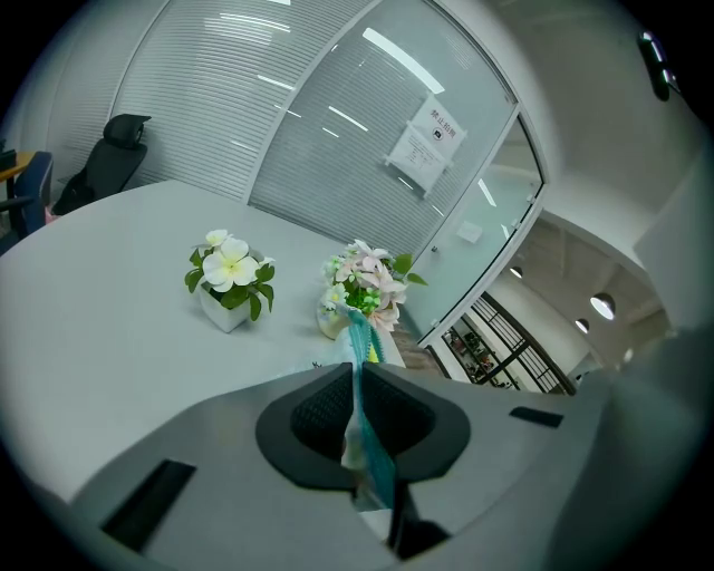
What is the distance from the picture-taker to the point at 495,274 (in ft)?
4.687

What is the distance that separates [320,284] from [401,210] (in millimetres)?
723

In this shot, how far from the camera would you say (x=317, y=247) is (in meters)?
0.689

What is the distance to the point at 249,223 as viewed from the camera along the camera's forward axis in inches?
21.64

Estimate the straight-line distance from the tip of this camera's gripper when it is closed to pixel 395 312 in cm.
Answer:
19.1

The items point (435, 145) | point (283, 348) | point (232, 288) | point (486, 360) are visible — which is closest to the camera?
point (232, 288)

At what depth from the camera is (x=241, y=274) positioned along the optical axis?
0.564ft

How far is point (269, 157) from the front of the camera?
60.6cm

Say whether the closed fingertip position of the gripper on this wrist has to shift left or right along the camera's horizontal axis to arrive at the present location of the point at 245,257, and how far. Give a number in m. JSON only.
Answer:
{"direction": "left", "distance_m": 0.142}

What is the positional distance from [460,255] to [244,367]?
2156 mm

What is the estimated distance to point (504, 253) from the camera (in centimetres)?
133.7

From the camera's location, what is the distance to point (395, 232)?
3.303ft

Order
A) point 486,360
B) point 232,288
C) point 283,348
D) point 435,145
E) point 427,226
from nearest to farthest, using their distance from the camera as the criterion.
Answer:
point 232,288, point 283,348, point 435,145, point 427,226, point 486,360

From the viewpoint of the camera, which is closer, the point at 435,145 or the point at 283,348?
the point at 283,348

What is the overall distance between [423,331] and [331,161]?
6.462ft

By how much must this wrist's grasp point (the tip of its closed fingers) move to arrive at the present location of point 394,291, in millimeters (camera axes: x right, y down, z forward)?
(55, -38, 163)

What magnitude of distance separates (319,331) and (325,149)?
0.789 metres

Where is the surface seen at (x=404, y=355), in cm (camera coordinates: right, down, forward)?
(49.8, 75.6, 162.6)

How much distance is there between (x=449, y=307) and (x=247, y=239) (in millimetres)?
1941

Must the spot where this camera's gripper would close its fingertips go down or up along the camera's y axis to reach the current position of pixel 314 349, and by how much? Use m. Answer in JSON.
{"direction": "down", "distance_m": 0.071}

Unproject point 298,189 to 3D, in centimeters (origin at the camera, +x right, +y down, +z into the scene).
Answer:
(-27.9, -45.1, 72.7)

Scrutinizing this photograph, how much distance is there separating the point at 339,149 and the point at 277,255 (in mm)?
598

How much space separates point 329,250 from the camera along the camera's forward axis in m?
0.730

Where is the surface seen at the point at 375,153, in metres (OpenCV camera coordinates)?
(0.095, -0.644, 0.714)

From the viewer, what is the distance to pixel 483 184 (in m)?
1.628

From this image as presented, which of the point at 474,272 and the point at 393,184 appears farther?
the point at 474,272

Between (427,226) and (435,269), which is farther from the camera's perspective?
(435,269)
